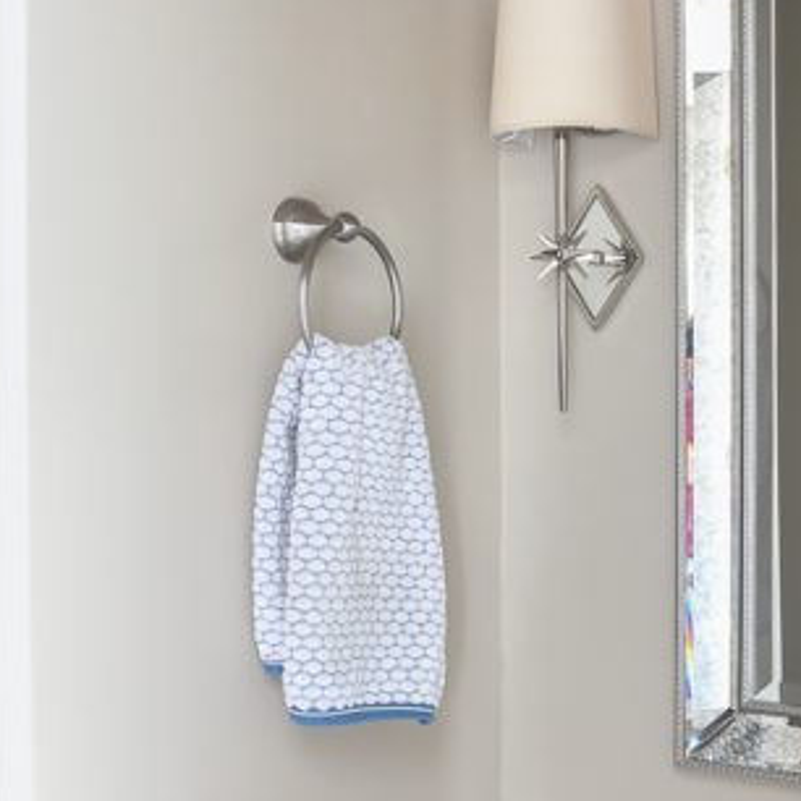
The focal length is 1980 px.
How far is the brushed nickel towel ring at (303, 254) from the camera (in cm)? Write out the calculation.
Opposite edges: (283, 200), (399, 338)
Real size ≈ 17.1 cm
Size in the image = √((399 - 283)² + (338 - 200)²) = 180 px
Depth = focal length × real size / size in the image = 1980 × 17.1 / 180 = 188.1 cm
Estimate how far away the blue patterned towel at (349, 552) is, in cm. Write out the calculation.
Opposite edges: (347, 341), (347, 724)
Real size ≈ 35.6 cm
Size in the image = 724 - 341 = 383 px
Depth = focal length × real size / size in the image = 1980 × 35.6 / 383 = 184.0 cm
